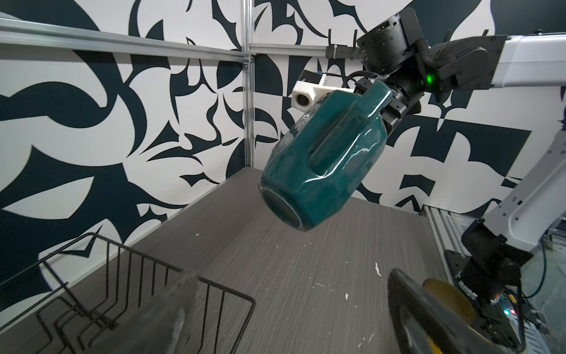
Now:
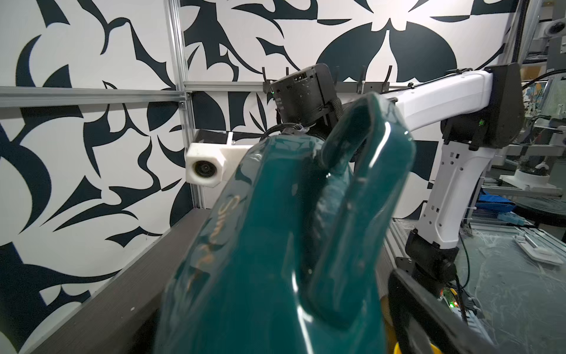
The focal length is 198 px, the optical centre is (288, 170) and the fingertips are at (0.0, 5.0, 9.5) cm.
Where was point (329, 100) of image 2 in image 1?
[414, 42]
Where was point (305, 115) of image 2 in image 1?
[388, 61]
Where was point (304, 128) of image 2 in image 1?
[381, 76]
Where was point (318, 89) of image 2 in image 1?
[402, 35]
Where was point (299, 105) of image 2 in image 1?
[382, 53]
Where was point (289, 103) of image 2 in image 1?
[372, 53]
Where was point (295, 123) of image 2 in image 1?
[373, 72]
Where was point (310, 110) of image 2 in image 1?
[392, 56]
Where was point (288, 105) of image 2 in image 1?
[371, 56]
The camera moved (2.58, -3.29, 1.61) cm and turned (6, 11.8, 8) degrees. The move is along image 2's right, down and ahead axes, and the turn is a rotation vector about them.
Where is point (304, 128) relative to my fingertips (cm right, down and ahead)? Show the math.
In image 1: (381, 76)
Lens distortion: small, but non-square pixels can throw off triangulation
Estimated depth ≈ 22.0 cm
Right of the camera ≈ 1.7 cm
Down from the camera ≈ -4.3 cm
From the fingertips = (right, down, depth) − fingertips = (1.7, -4.3, 22.0) − (0.0, 5.0, 9.5) = (1.7, -9.3, 12.5) cm
Between the fingers? no
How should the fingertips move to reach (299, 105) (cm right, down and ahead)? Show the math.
In image 1: (382, 53)
Lens distortion: small, but non-square pixels can throw off triangulation
Estimated depth ≈ 21.4 cm
Right of the camera ≈ 1.3 cm
Down from the camera ≈ -6.6 cm
From the fingertips = (right, down, depth) − fingertips = (1.3, -6.6, 21.4) − (0.0, 5.0, 9.5) = (1.3, -11.6, 11.9) cm
Between the fingers? no
